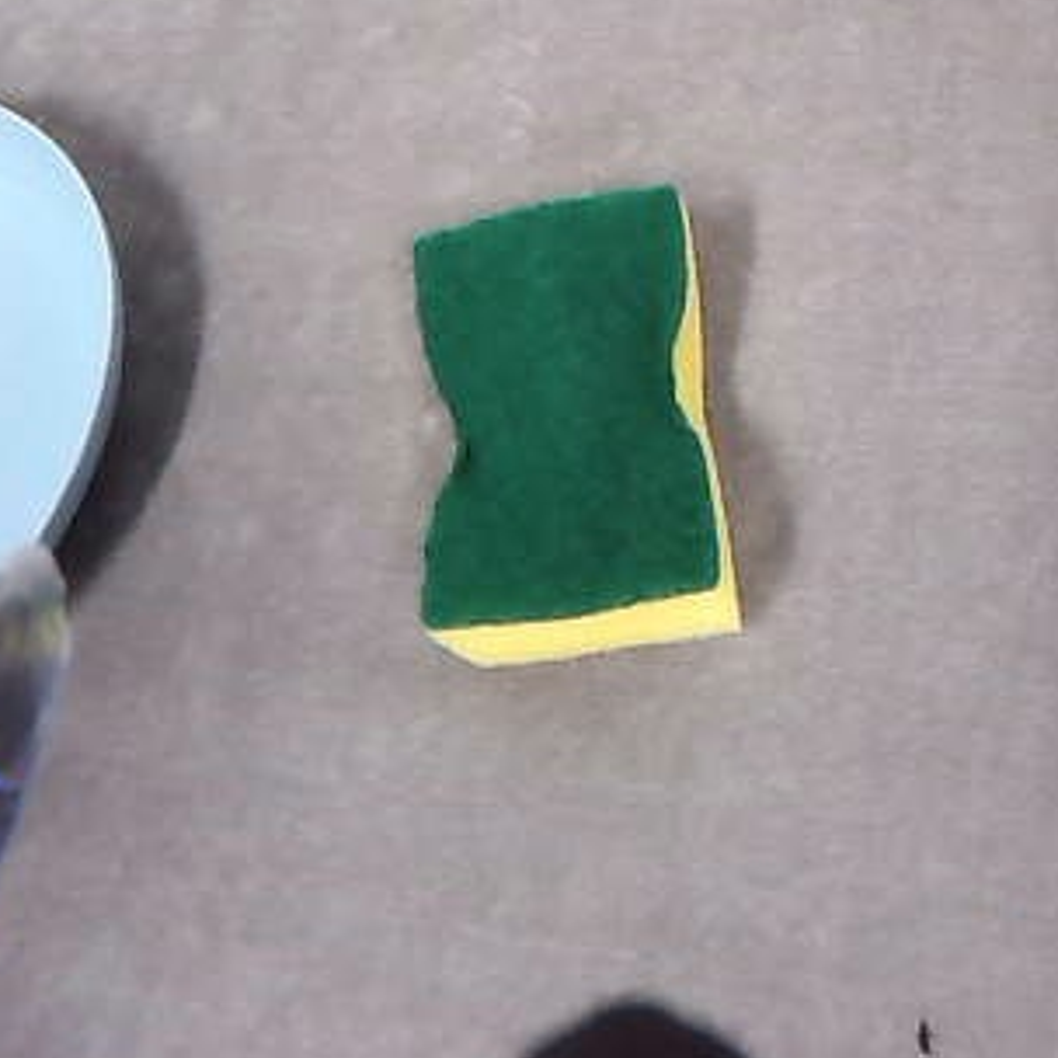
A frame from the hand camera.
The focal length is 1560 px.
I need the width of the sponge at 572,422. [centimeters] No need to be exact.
6 cm
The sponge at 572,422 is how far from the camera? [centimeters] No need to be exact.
35 cm
